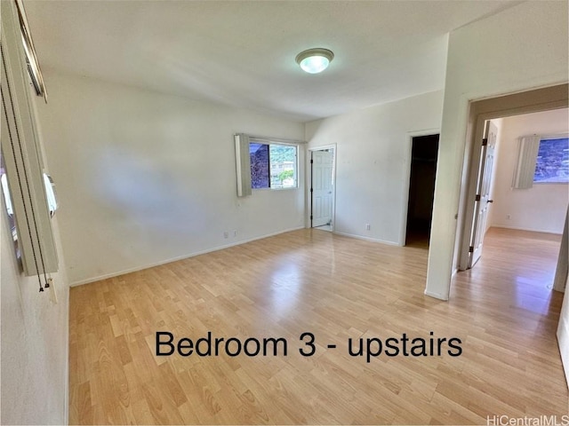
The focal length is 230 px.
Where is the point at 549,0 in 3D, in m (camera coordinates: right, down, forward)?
(1.85, -1.49, 1.60)

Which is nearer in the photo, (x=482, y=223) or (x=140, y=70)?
(x=140, y=70)

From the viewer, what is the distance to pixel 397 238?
415 centimetres

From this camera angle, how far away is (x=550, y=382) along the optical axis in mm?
1436

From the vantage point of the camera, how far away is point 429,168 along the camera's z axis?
5875 mm

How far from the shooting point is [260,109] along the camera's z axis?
13.9 ft

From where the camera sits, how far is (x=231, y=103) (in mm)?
3828

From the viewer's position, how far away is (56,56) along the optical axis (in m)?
2.22

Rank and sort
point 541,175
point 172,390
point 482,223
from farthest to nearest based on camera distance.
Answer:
point 541,175 → point 482,223 → point 172,390

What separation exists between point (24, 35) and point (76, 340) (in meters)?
2.18

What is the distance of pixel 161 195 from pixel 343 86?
119 inches

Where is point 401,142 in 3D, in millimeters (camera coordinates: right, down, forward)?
(1989, -1202, 3902)

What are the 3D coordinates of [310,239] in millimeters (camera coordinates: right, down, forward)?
(541, 541, 4730)

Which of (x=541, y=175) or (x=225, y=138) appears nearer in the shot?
(x=225, y=138)

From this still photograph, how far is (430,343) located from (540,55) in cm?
230

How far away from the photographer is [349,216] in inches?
189

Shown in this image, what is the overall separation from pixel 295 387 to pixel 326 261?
2.15 meters

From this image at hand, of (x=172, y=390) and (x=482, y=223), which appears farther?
(x=482, y=223)

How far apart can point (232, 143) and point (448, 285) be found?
370cm

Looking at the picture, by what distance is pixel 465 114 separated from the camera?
2059 mm

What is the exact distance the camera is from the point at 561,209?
473 cm

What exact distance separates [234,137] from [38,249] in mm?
3508

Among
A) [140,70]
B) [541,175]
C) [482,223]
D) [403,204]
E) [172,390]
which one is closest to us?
[172,390]
